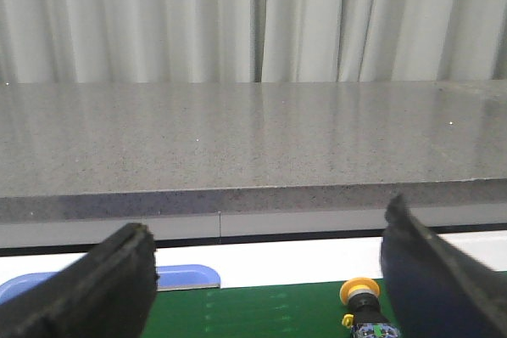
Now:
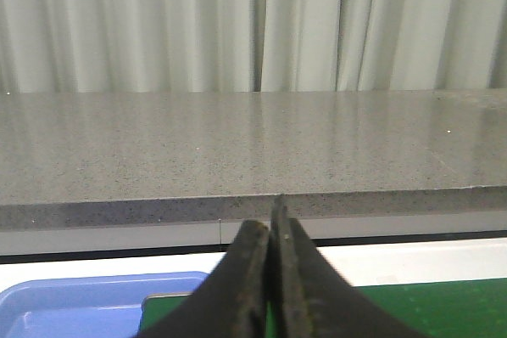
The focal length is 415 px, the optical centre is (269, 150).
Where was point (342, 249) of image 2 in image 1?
[343, 241]
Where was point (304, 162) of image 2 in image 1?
[305, 154]
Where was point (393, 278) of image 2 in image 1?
hidden
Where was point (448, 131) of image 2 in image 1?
[450, 122]
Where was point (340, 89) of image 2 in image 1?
[341, 80]
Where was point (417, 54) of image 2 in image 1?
[419, 45]
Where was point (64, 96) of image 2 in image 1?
[63, 87]
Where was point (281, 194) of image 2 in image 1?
[282, 187]
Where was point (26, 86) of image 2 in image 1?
[25, 76]
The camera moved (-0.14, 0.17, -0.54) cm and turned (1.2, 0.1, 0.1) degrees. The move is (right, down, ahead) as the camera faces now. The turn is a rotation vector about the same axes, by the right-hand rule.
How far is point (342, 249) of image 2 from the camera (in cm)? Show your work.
Match in image 1: (343, 241)
Lens distortion: small
With the camera's turn undone = (343, 241) rotated by (-1.2, -0.1, -0.1) degrees = (343, 250)
Parallax in x = 343 − 342 = 1 px, too small to triangulate
Depth by eye ≈ 63.5 cm
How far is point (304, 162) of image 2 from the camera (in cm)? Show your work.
Match in image 1: (305, 154)
Lens distortion: small
With the camera's turn undone = (305, 154) rotated by (-1.2, -0.1, -0.1) degrees = (304, 163)
Parallax in y = 163 − 162 = 1 px, too small to triangulate
Depth by eye ≈ 70.5 cm
